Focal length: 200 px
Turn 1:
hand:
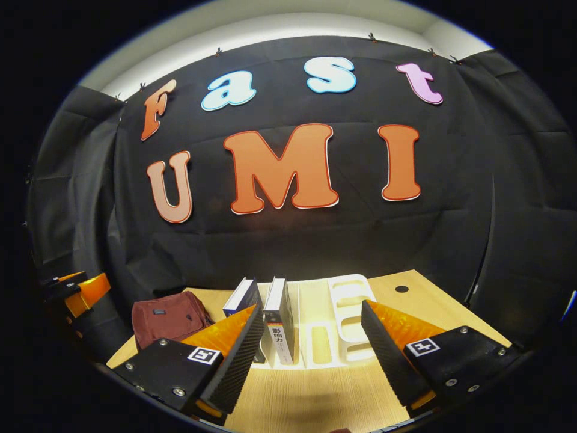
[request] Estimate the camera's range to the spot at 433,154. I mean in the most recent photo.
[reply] Looks like 55.2 cm.
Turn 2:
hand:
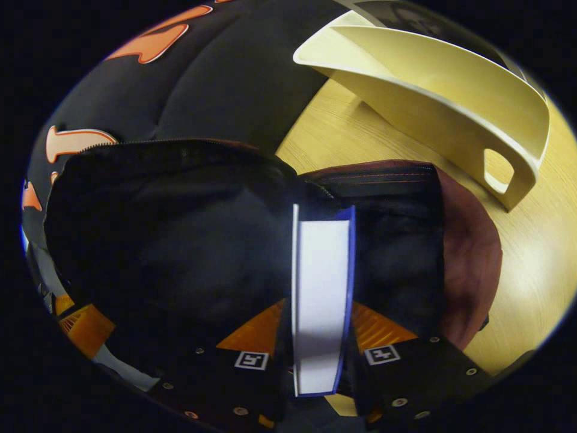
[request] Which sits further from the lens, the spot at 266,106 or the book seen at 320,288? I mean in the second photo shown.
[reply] It would be the spot at 266,106.
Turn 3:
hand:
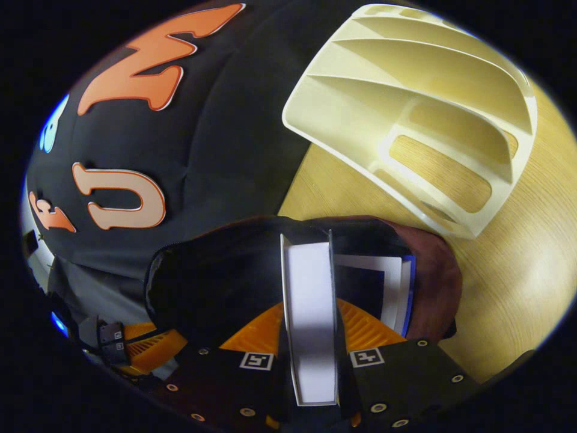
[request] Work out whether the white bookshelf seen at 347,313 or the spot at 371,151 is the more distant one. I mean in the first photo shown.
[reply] Farther: the spot at 371,151
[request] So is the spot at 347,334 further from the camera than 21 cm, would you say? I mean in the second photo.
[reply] no
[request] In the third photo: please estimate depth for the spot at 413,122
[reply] 21.2 cm or so.
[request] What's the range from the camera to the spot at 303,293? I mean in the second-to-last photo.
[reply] Looks like 10.0 cm.
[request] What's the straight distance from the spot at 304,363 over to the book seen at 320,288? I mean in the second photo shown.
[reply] About 6.3 cm apart.
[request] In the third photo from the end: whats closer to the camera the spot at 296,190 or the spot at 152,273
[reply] Should be the spot at 296,190.
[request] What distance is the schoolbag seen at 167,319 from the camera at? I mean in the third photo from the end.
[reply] Depth: 46.0 cm.
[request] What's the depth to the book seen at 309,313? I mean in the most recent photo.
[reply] Estimated at 11.3 cm.
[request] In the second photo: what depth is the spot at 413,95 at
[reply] Looks like 7.9 cm.
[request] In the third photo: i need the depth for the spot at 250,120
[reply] About 38.9 cm from the camera.
